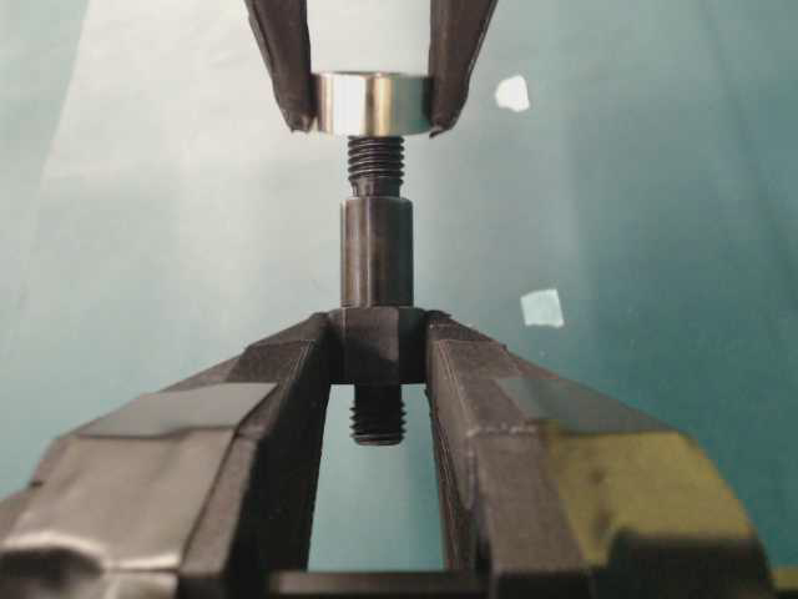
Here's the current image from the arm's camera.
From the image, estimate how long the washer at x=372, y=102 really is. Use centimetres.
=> Roughly 1.8 centimetres.
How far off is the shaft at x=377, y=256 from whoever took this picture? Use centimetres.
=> Roughly 13.1 centimetres.
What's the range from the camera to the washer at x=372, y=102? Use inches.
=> Roughly 5.0 inches.
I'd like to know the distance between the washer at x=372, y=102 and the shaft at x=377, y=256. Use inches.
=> Roughly 1.0 inches.
